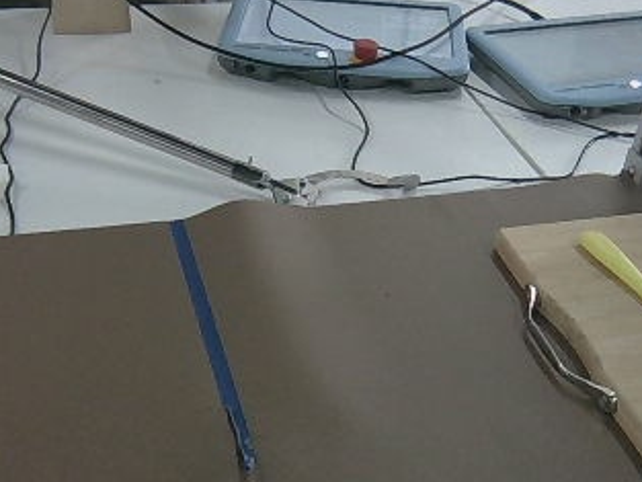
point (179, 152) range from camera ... 0.93 m
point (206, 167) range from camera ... 0.93 m
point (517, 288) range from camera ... 0.64 m
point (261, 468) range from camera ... 0.49 m
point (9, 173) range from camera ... 0.91 m
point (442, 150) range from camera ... 1.02 m
